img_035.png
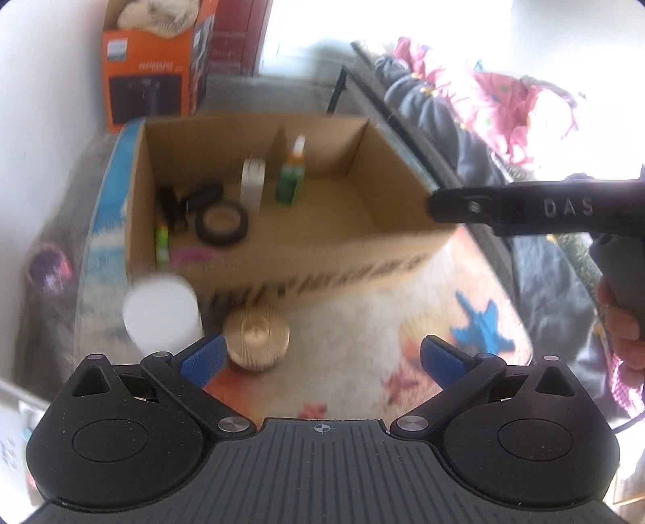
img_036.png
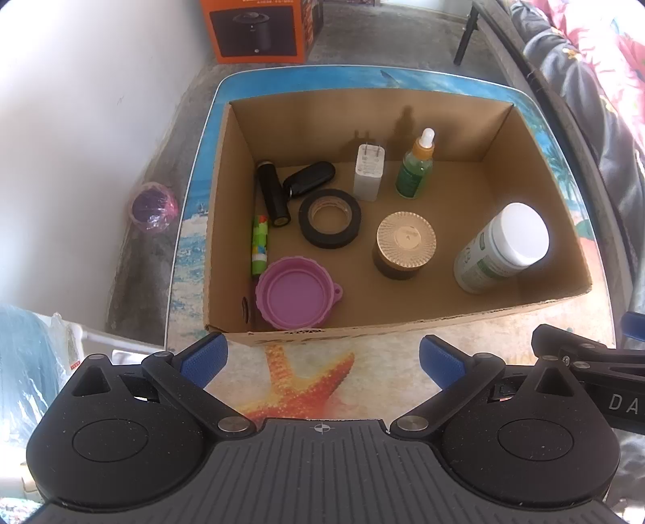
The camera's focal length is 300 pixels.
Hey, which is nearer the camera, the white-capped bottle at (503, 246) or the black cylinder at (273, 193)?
The white-capped bottle is nearer the lens.
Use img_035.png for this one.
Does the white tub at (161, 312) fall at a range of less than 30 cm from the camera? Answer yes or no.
Yes
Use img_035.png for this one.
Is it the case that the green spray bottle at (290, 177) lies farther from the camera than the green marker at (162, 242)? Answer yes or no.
Yes
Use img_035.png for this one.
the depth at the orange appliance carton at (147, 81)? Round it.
I'd say 91 cm.
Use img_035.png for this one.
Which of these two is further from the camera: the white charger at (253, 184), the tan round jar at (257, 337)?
My answer is the white charger.
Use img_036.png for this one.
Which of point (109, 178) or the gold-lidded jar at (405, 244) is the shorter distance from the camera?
The gold-lidded jar at (405, 244) is closer.
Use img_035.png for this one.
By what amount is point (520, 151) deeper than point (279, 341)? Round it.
Point (520, 151) is 39 cm farther back.
